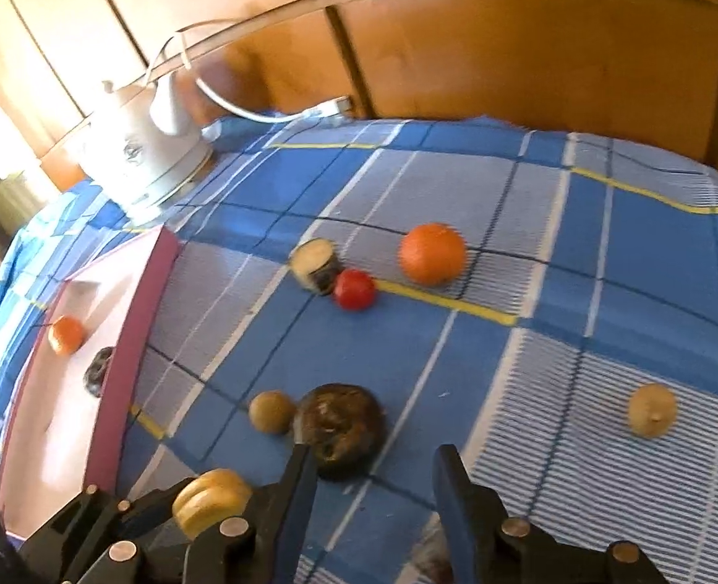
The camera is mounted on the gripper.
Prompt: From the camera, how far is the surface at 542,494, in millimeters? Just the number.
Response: 135

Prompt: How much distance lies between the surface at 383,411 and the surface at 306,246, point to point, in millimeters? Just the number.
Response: 122

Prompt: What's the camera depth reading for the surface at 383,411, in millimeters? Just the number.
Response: 186

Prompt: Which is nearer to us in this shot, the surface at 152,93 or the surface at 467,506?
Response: surface at 467,506

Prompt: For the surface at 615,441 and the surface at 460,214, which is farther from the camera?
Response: surface at 460,214

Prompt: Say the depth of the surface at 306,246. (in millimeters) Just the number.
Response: 252

